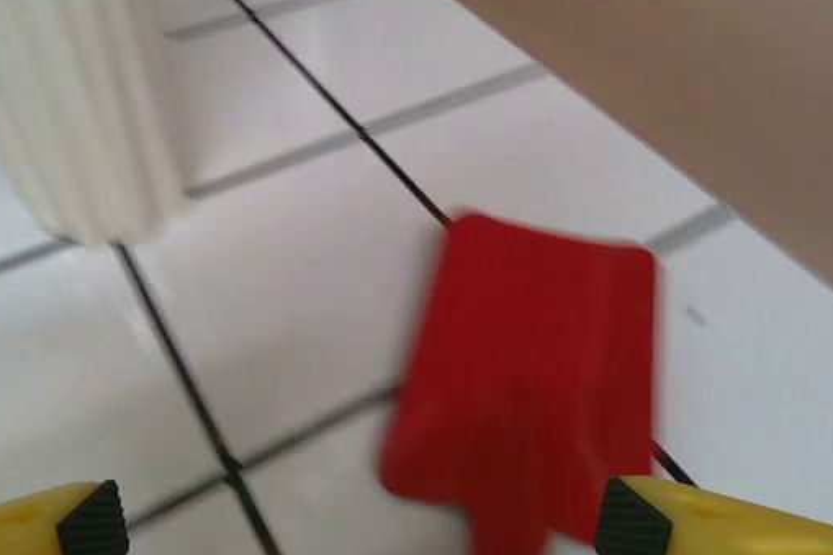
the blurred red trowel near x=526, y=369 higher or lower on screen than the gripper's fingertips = higher
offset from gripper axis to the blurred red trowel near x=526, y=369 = 46 mm to the right, 28 mm down
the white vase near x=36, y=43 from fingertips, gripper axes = 78 mm to the left, 54 mm up, 97 mm forward
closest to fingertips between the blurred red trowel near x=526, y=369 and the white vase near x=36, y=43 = the blurred red trowel
